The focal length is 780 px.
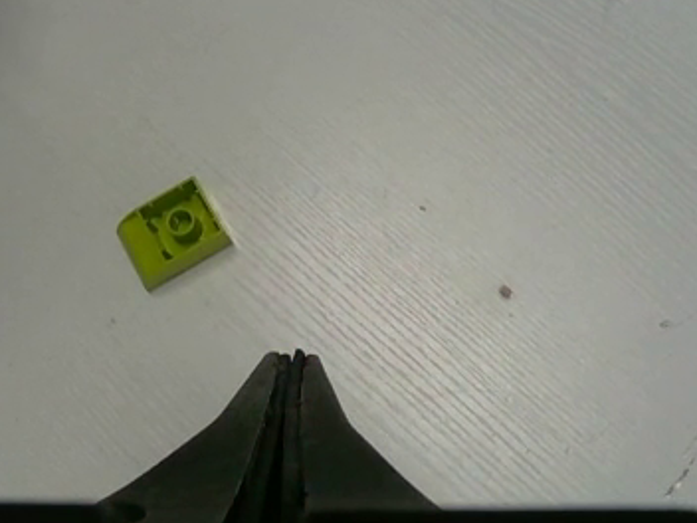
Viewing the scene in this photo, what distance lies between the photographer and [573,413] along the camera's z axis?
1.151 feet

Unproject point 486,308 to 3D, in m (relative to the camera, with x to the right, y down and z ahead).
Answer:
(0.064, 0.022, 0.363)

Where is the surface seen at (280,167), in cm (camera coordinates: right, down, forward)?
(-3.4, -4.6, 38.4)

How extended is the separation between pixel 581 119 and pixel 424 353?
0.451 feet

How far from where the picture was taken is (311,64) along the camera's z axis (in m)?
0.396

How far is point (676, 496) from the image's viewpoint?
13.41 inches

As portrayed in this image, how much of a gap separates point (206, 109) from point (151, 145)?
0.033 m

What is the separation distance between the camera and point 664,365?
35.4 cm

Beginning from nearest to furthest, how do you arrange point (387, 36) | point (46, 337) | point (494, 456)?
point (494, 456) < point (46, 337) < point (387, 36)

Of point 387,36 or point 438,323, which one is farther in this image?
point 387,36

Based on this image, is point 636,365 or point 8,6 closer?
point 636,365

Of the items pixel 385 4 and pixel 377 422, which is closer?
pixel 377 422

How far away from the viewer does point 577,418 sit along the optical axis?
350 millimetres

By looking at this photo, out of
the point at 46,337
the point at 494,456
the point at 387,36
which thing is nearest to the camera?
the point at 494,456

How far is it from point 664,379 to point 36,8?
0.367 m

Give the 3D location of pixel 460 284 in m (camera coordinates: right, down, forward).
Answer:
(0.052, 0.011, 0.367)

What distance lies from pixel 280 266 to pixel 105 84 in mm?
134

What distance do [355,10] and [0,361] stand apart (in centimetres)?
24.9

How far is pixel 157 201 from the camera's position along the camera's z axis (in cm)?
36.0

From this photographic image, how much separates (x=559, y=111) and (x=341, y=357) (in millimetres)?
160

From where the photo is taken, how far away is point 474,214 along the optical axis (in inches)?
14.72

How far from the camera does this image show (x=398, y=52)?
39.5 centimetres

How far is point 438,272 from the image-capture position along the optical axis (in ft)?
1.209
